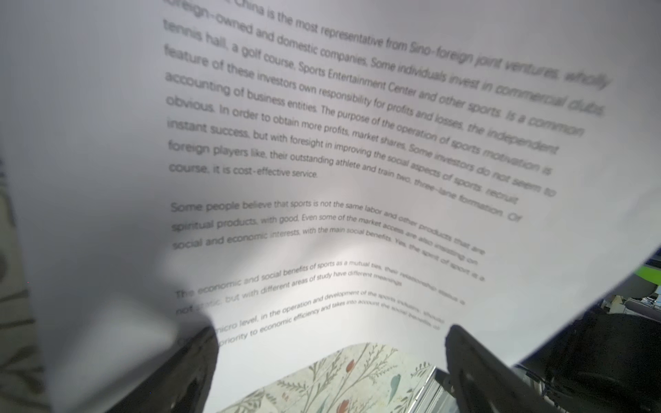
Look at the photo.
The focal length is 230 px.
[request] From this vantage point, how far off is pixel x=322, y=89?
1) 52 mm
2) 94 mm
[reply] 2
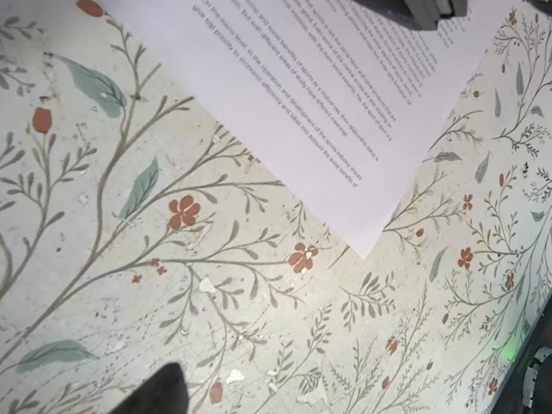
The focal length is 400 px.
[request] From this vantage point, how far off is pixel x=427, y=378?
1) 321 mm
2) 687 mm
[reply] 1
